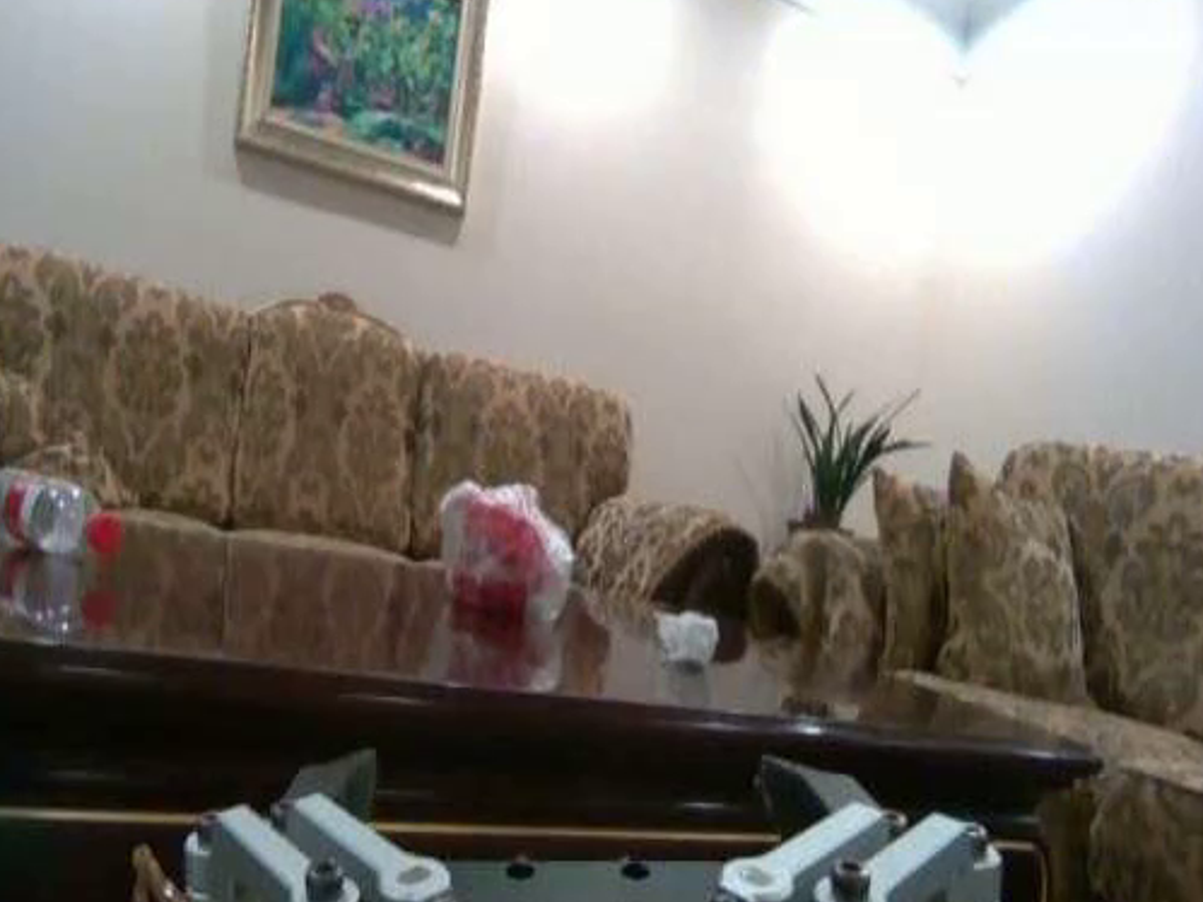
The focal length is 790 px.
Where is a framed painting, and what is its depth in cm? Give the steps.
Location: (360, 49)
Opposite edges: (246, 51), (478, 77)
Size in the image = √((478 - 246)² + (77 - 51)²) = 233 px
Real size ≈ 79.5 cm
Distance from the camera = focal length · real size / size in the image = 790 · 79.5 / 233 = 269.5 cm
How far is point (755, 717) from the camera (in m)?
0.809
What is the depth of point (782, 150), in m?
3.306
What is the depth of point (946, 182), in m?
3.591
